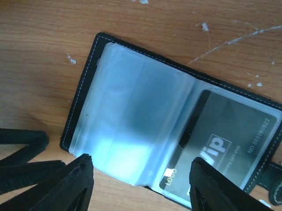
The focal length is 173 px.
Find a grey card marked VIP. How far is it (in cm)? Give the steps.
Location: (229, 140)
Edge pixels: (182, 136), (251, 167)
Span in pixels = sqrt((251 - 182)^2 + (167 - 136)^2) = 76 px
True span ≈ 5.4 cm
Depth = focal length * true span / span in pixels = 173 * 5.4 / 76 = 12.3 cm
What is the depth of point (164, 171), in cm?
13.5
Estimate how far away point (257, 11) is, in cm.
11.8
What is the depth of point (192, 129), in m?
0.127
